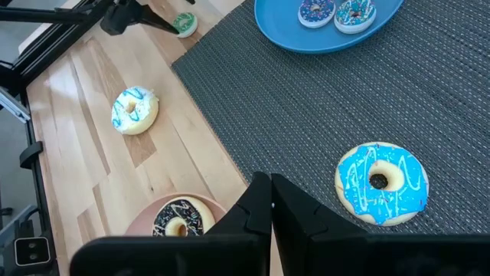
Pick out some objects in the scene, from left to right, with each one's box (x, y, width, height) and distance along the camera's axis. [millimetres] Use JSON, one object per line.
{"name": "white frosted donut", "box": [112, 87, 46, 48], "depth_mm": 393}
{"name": "pink plate", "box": [126, 193, 101, 42], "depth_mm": 331}
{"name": "white frosted donut", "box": [152, 196, 63, 40], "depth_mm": 294}
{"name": "dark gray woven placemat", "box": [173, 0, 317, 233], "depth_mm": 282}
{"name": "blue plate", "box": [255, 0, 148, 54], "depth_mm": 377}
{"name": "blue frosted donut", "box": [335, 142, 94, 84], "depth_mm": 234}
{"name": "blue frosted donut", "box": [335, 0, 42, 34], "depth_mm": 317}

